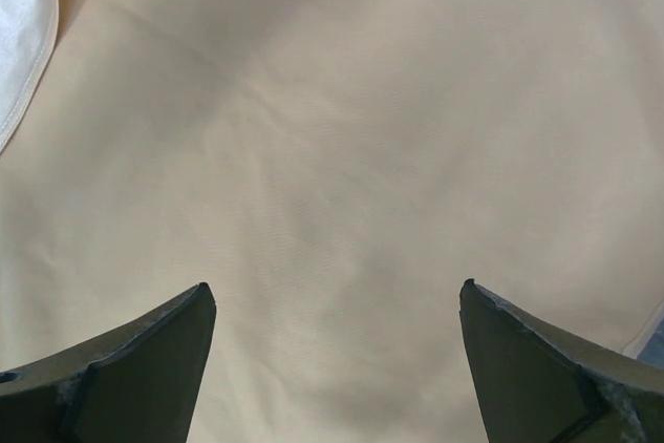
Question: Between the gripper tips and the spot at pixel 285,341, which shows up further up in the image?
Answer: the gripper tips

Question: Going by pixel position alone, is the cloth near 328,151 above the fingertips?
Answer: yes

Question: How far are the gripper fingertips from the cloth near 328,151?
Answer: 111 mm

